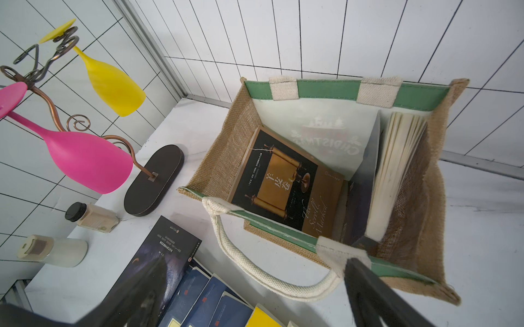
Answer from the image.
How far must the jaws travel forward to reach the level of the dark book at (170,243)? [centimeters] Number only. 22.0
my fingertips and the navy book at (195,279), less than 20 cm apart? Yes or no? No
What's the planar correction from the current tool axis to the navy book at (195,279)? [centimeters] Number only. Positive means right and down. [-11.3, 24.9]
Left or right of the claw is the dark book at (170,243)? left
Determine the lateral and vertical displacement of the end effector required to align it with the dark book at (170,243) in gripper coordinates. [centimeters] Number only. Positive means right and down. [-18.6, 23.5]
